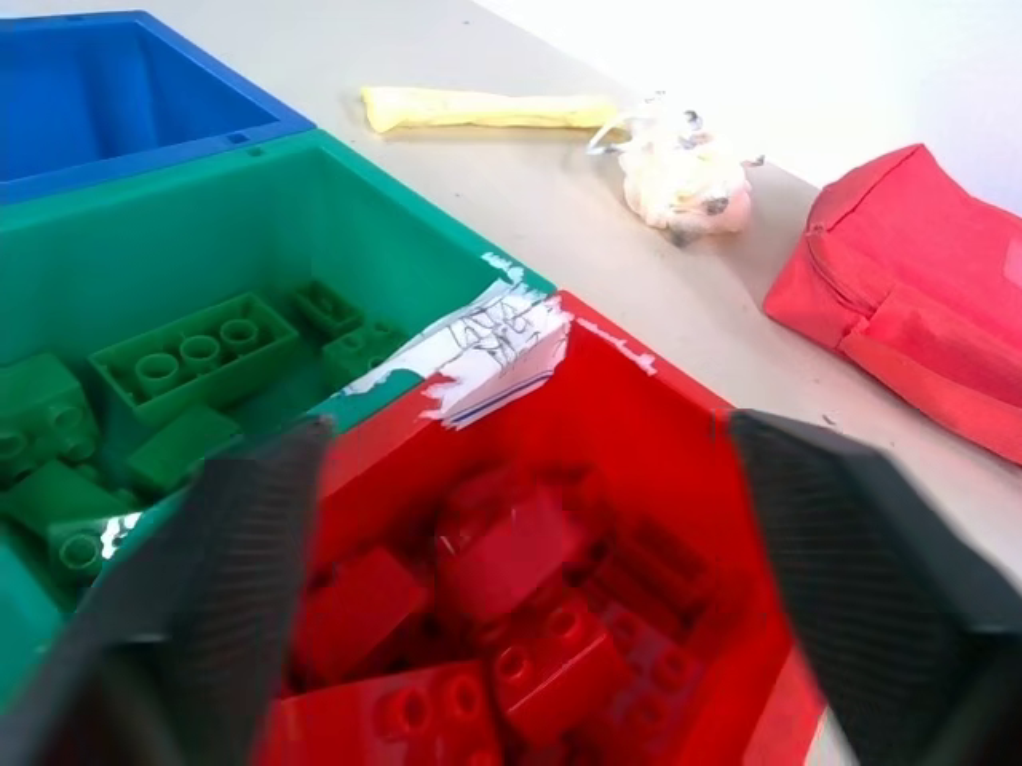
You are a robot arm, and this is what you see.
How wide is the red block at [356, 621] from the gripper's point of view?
0.034 m
